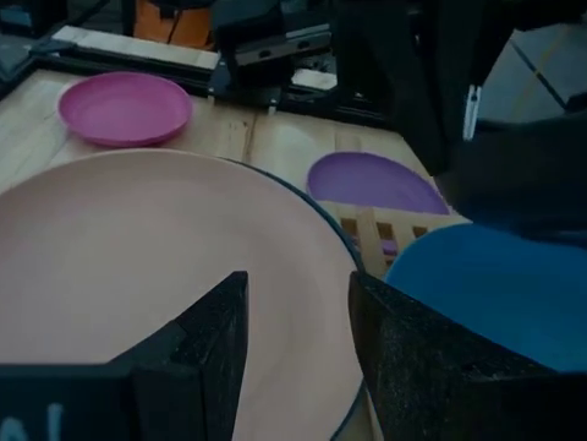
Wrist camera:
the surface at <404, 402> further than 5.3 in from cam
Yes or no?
No.
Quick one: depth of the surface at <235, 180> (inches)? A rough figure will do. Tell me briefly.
I'd estimate 10 in.
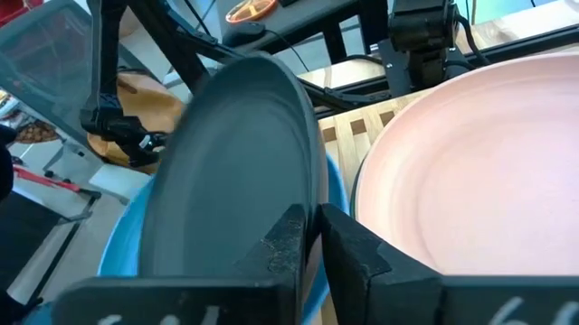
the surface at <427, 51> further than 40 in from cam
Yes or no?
No.
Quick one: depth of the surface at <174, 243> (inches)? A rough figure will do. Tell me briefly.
I'd estimate 8 in.
